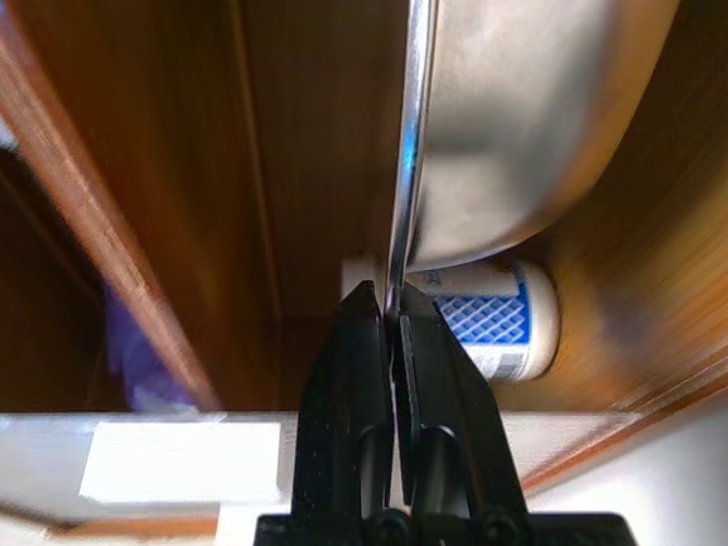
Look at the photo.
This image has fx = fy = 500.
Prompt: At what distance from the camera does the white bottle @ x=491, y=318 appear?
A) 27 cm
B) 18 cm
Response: A

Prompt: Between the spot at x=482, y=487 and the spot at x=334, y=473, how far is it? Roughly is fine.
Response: 2 cm.

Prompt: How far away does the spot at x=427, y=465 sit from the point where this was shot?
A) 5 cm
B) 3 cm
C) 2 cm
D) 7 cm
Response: D

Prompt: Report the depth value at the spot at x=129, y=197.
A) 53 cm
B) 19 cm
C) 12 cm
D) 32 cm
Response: C

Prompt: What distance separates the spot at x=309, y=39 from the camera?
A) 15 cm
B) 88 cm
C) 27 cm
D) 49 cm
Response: C

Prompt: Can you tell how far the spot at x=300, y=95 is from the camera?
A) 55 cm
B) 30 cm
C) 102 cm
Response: B

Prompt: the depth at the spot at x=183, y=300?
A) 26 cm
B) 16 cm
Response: B

